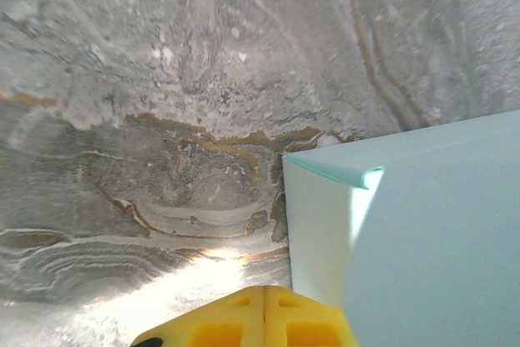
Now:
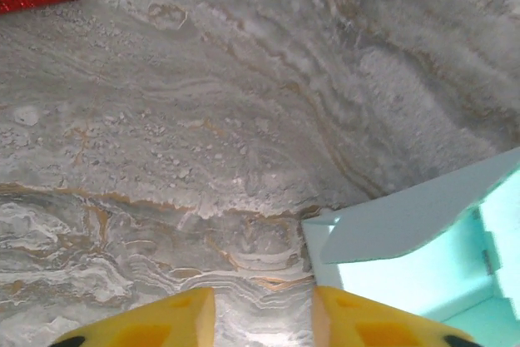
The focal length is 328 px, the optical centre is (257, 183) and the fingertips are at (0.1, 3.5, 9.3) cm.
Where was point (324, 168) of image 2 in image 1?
[340, 59]
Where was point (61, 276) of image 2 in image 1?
out of view
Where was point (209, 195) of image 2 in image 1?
[92, 78]
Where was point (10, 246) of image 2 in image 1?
out of view
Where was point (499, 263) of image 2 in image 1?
out of view
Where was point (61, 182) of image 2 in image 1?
out of view
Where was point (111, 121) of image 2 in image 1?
out of view
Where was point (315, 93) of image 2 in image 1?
out of view
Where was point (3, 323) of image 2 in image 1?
out of view
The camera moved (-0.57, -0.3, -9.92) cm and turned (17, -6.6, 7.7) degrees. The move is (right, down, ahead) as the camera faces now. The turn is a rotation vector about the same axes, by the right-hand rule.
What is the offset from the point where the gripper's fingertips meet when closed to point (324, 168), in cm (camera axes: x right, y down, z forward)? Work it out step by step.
Same point in image 1: (340, 59)
Lens distortion: small
Without the rotation = (340, 59) rotated by (-17, 6.6, -7.7) degrees = (364, 147)
Disparity in x = 364 - 324 = 40 px
Pixels from centre = 364 - 257 = 107 px
Depth = (focal length * move right - pixels from centre * move ahead) / disparity = (328 * (-0.57) - 107 * (-9.92)) / 40 = (-186.96 - (-1061.44)) / 40 = 874.48 / 40 = 21.9 cm
Right of the camera = (x - centre x) * depth / focal length = (324 - 257) * 21.9 / 328 = 4.5 cm
Down from the camera = (y - centre y) * depth / focal length = (168 - 183) * 21.9 / 328 = -1.0 cm
From the fingertips = (right, down, depth) - fingertips = (4.5, -1.0, 21.9) - (0.1, 3.5, 9.3) = (4.4, -4.5, 12.6) cm
Is that point where the fingertips would close? no
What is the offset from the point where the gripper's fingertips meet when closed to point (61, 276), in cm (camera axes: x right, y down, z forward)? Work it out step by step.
Same point in image 1: out of view, so can't triangulate
Estimated depth ~ 16.3 cm
Right of the camera ~ -9.9 cm
Down from the camera ~ 4.7 cm
From the fingertips = (right, down, depth) - fingertips = (-9.9, 4.7, 16.3) - (0.1, 3.5, 9.3) = (-10.0, 1.2, 7.0) cm
Is that point where the fingertips would close? no
